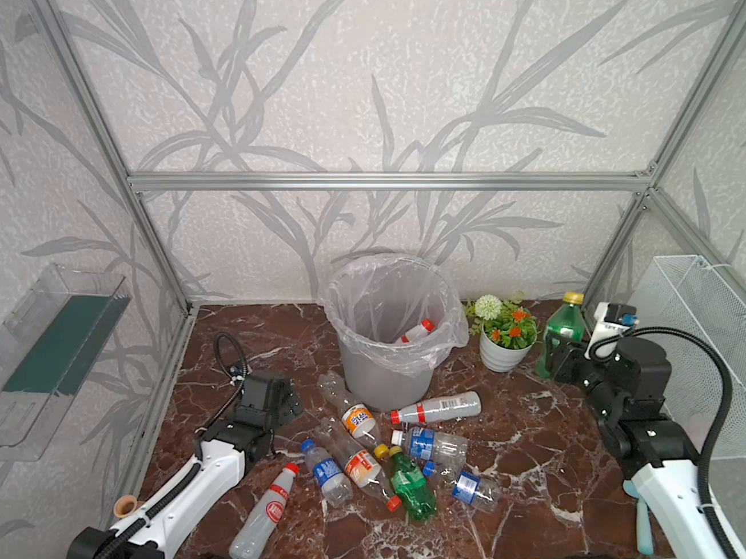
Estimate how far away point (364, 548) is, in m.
0.817
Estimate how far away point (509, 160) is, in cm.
95.3
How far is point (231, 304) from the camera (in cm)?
124.4
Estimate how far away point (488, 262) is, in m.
1.175
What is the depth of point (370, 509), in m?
0.858
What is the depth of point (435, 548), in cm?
81.5
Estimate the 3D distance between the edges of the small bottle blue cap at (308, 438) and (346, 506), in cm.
16.9
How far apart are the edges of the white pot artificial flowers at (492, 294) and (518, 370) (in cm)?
20.5
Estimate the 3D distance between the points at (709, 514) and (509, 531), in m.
0.438
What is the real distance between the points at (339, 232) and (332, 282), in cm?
26.9
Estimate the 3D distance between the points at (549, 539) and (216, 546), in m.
0.651
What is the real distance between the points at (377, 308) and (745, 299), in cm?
69.5
